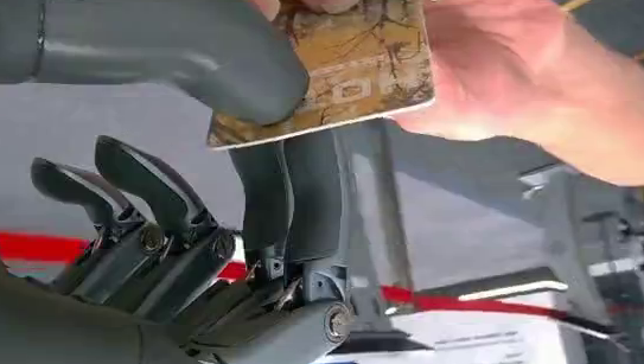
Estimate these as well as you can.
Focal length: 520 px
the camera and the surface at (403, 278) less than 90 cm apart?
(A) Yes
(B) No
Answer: B
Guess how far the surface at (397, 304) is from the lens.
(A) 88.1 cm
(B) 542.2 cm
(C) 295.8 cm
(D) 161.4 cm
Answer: D
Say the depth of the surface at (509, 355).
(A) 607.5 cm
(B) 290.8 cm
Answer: A
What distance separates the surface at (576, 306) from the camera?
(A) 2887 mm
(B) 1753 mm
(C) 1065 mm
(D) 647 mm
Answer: A
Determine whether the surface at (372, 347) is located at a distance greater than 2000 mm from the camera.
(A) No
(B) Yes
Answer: A
